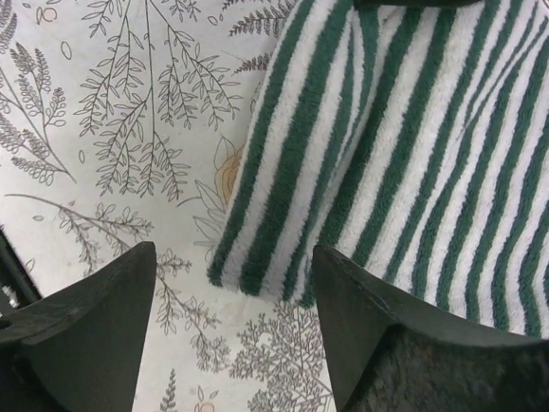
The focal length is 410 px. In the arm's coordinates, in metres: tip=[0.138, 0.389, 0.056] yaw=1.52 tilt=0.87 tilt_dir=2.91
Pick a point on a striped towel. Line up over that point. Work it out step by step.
Striped towel: pixel (439, 124)
Where the gripper would land: (211, 235)
Error right in the picture ≈ 0.110 m
Error up in the picture ≈ 0.055 m
Picture right, in the arm's axes = (cos(yaw), sin(yaw)) = (cos(1.52), sin(1.52)) = (0.051, 0.999)
Picture up, in the arm's axes = (-sin(yaw), cos(yaw)) = (-0.999, 0.051)
Move = error right × picture right + error up × picture up = 0.110 × (0.051, 0.999) + 0.055 × (-0.999, 0.051) = (-0.049, 0.113) m
New position = tip + move = (0.138, 0.389) + (-0.049, 0.113) = (0.089, 0.502) m
Length of the move = √((-0.049)² + 0.113²) = 0.123 m
Lined up before moving (within 0.02 m)? 0.123 ≥ 0.02, so no
